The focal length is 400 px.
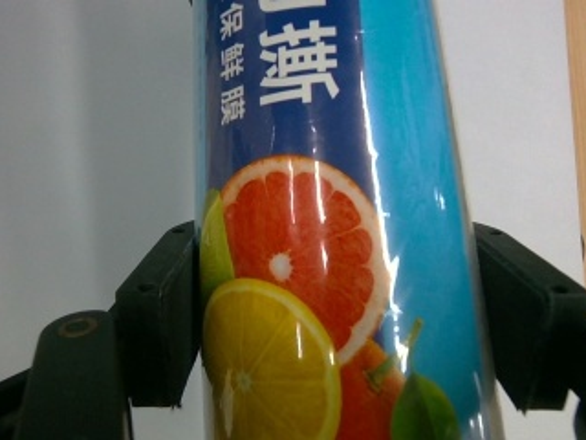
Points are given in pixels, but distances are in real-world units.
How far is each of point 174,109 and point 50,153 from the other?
0.07 meters

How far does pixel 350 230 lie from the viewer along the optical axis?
66 mm

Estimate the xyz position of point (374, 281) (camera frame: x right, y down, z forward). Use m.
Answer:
(0.013, 0.010, 0.065)

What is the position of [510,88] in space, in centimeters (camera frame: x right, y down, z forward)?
(17.8, -10.8, 32.4)

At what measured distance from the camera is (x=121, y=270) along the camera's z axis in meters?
0.21

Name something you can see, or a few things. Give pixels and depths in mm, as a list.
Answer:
- roll (321,138): 69 mm

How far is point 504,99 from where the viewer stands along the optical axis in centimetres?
32.1

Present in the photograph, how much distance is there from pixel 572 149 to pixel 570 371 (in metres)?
0.35

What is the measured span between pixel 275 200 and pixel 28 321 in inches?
7.33

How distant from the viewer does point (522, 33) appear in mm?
332

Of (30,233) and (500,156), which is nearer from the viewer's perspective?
(30,233)

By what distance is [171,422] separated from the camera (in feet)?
0.71

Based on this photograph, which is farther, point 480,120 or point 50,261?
point 480,120

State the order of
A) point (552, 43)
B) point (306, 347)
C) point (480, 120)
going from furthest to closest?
point (552, 43), point (480, 120), point (306, 347)

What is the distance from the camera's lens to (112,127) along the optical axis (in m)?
0.21

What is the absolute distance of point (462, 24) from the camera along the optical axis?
307 millimetres

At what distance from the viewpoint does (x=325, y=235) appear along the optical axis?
0.218 ft

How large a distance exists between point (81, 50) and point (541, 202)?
1.155 feet
